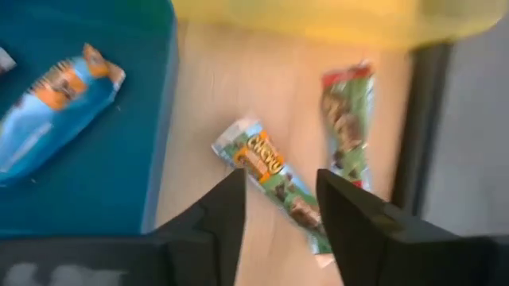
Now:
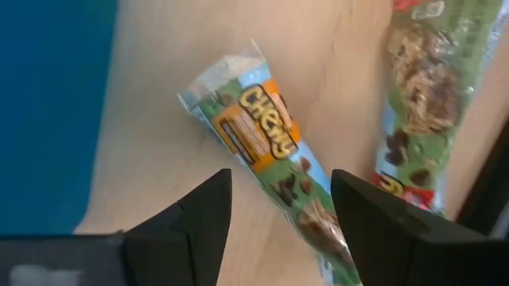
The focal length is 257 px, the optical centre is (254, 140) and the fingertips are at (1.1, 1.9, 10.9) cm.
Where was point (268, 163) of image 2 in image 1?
[267, 177]
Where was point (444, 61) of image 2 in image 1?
[351, 111]
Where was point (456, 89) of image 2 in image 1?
[359, 124]
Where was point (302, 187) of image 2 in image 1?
[289, 189]
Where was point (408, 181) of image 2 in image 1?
[348, 177]
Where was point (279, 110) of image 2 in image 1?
[270, 147]
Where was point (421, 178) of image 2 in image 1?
[354, 174]
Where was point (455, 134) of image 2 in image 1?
[363, 147]
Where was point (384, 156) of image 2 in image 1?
[333, 165]
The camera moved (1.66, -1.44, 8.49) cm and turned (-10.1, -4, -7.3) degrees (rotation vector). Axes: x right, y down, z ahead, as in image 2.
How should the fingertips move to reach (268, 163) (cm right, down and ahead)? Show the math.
In image 1: (267, 177)
Lens distortion: small
Without the rotation = (267, 177) rotated by (10.1, 4, 7.3) degrees = (283, 134)
Disparity in y = 134 - 163 = -29 px
Pixels from centre = 134 - 140 = -6 px
Depth = (focal length · move down - pixels from centre · move ahead) / disparity = (257 · (-1.44) - (-6) · 8.49) / (-29) = (-370.08 - (-50.94)) / (-29) = -319.14 / (-29) = 11.0 cm
Right of the camera = (x - centre x) · depth / focal length = (268 - 254) · 11.0 / 257 = 0.6 cm
Down from the camera = (y - centre y) · depth / focal length = (163 - 140) · 11.0 / 257 = 1.0 cm
Offset = (right, down, depth) - fingertips = (0.6, 1.0, 11.0) - (1.1, 1.9, 10.9) = (-0.5, -0.9, 0.1) cm
Is that point where the fingertips would close? yes
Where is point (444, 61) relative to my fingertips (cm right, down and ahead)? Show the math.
In image 1: (351, 111)
Lens distortion: small
Without the rotation = (351, 111) rotated by (10.1, 4, 7.3) degrees = (382, 77)
Disparity in x = 382 - 444 = -62 px
Pixels from centre = 382 - 254 = 128 px
Depth = (focal length · move right - pixels from centre · move ahead) / disparity = (257 · 1.66 - 128 · 8.49) / (-62) = (426.62 - 1086.72) / (-62) = -660.1 / (-62) = 10.6 cm
Right of the camera ≈ 8.0 cm
Down from the camera ≈ -3.4 cm
Offset = (right, down, depth) - fingertips = (8.0, -3.4, 10.6) - (1.1, 1.9, 10.9) = (6.9, -5.3, -0.3) cm
Is that point where the fingertips would close? no
